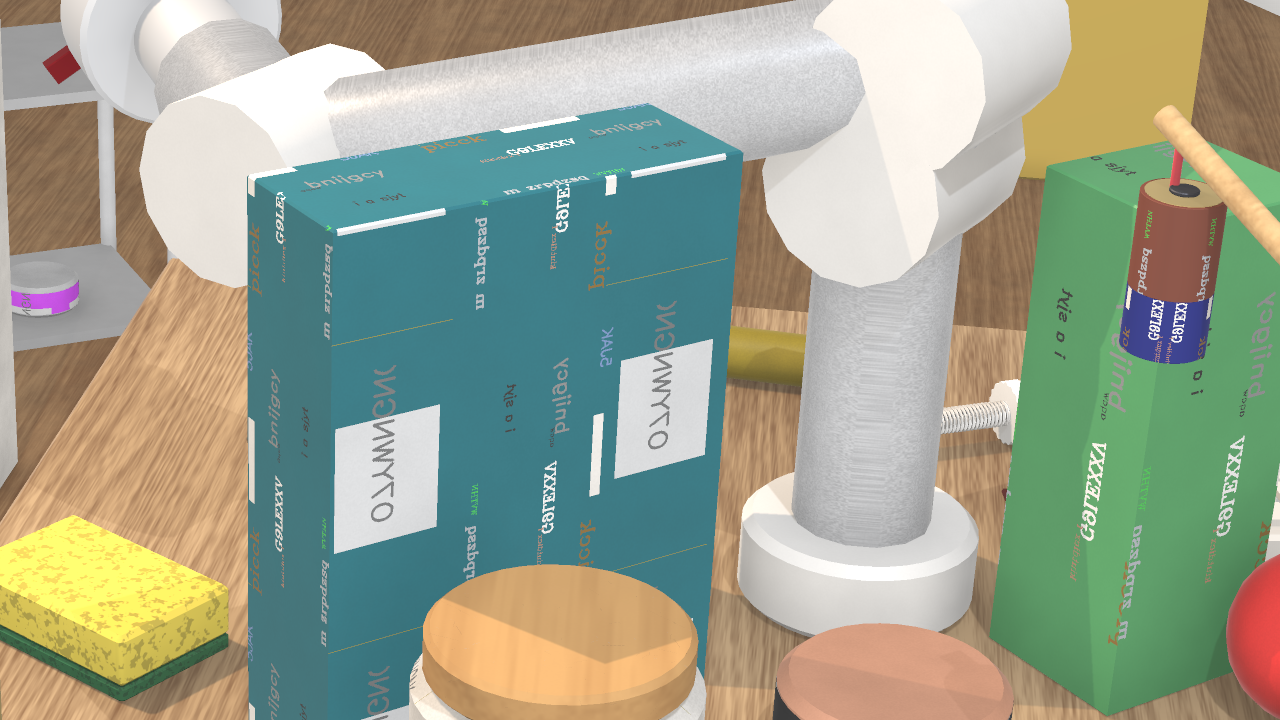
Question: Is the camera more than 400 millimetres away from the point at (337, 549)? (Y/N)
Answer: Y

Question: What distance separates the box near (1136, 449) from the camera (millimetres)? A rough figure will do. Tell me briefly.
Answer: Roughly 1010 millimetres from the viewpoint.

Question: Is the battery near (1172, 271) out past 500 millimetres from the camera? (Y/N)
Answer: Y

